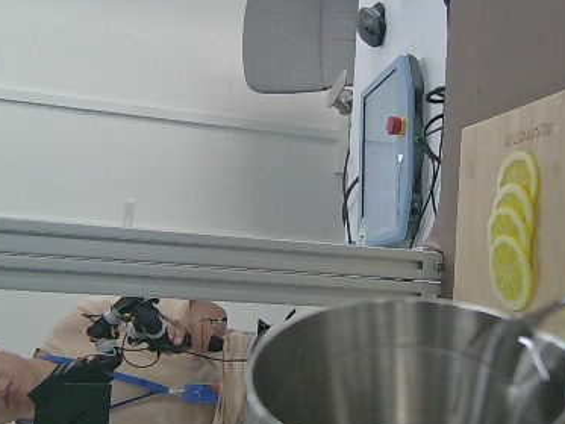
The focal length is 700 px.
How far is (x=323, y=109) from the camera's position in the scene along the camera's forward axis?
2.770 metres

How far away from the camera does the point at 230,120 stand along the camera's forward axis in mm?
2679

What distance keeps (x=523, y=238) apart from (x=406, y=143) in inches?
21.34

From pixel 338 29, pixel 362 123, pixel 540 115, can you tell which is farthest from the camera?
pixel 338 29

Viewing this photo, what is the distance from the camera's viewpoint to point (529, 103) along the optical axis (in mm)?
572

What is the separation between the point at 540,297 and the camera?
1.658 feet

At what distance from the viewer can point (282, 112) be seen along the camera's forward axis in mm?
2735

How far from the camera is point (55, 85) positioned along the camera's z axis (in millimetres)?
2567

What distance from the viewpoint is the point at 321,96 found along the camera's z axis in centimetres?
277.5

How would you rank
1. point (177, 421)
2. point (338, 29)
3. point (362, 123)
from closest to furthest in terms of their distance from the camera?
point (362, 123) → point (177, 421) → point (338, 29)

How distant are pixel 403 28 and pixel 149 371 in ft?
3.345

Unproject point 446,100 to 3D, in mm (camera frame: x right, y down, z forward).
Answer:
(174, -119, 738)

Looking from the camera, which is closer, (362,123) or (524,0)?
(524,0)

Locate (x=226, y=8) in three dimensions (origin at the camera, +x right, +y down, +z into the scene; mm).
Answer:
(-214, -786, 2739)

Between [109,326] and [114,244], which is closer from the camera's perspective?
[114,244]

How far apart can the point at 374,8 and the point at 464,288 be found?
0.845m

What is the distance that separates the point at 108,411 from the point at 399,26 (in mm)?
832

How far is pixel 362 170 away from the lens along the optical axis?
49.32 inches

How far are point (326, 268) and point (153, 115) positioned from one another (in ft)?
6.721

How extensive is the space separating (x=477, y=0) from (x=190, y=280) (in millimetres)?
390

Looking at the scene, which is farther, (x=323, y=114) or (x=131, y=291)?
(x=323, y=114)

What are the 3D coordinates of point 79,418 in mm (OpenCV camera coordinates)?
(-340, 348, 1222)

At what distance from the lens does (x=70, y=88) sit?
257.8 cm
